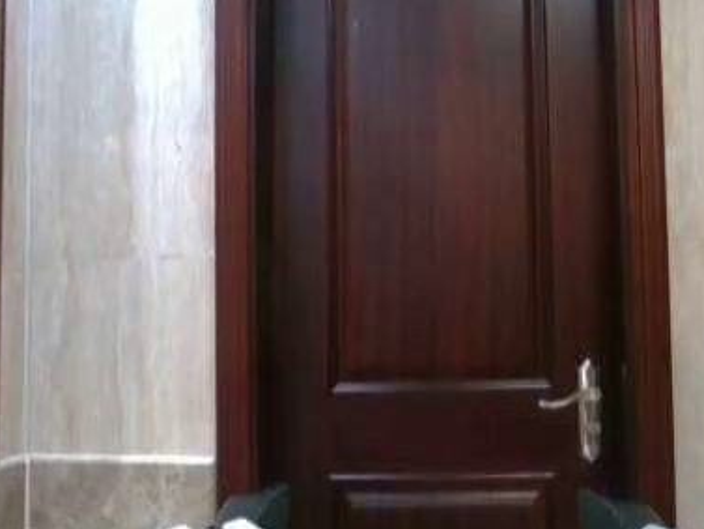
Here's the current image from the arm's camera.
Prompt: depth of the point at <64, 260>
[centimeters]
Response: About 120.1cm

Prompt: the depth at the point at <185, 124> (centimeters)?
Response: About 119.8cm

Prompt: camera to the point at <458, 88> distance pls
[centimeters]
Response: About 119.7cm

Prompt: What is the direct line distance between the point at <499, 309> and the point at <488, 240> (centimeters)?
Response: About 10.4cm

